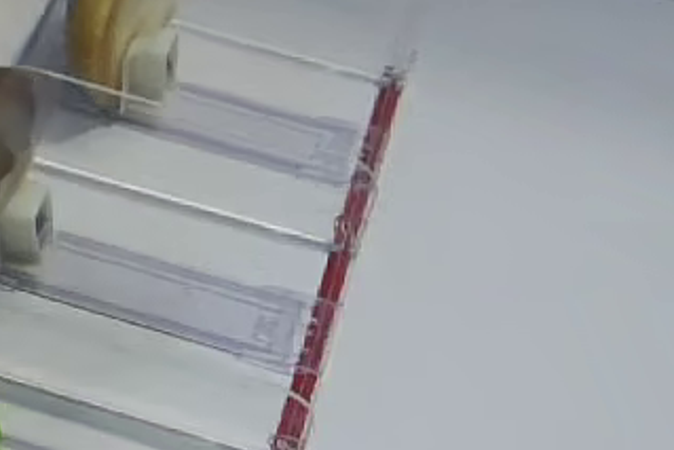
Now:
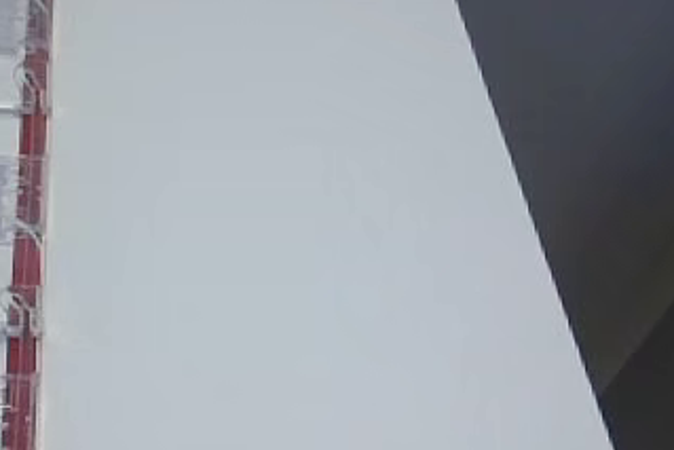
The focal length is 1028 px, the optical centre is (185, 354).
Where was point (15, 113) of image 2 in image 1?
[326, 248]
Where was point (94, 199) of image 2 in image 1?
[372, 351]
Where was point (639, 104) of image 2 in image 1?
out of view
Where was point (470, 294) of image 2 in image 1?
out of view
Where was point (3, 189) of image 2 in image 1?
[296, 325]
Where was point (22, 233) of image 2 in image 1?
[301, 372]
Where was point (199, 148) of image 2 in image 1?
[480, 322]
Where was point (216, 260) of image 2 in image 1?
[464, 439]
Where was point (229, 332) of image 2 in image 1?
out of view
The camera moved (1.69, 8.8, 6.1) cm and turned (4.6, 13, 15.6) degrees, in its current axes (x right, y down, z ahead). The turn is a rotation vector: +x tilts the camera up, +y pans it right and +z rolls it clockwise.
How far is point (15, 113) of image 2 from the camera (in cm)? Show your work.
In image 1: (326, 248)
Lens distortion: small
With the camera's turn undone = (326, 248) rotated by (-4.6, -13, -15.6) degrees = (72, 328)
Parallax in y = 328 − 113 = 215 px
Pixels from centre = 328 − 354 = -26 px
Depth = (focal length × move down − pixels from centre × move ahead) ÷ parallax = (1028 × 8.8 − (-26) × 6.1) ÷ 215 = (9046.4 − (-158.6)) ÷ 215 = 9205 ÷ 215 = 42.8 cm
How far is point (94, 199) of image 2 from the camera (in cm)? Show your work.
In image 1: (372, 351)
Lens distortion: small
With the camera's turn undone = (372, 351) rotated by (-4.6, -13, -15.6) degrees = (143, 414)
Parallax in y = 414 − 199 = 215 px
Pixels from centre = 414 − 354 = 60 px
Depth = (focal length × move down − pixels from centre × move ahead) ÷ parallax = (1028 × 8.8 − 60 × 6.1) ÷ 215 = (9046.4 − 366) ÷ 215 = 8680.4 ÷ 215 = 40.4 cm
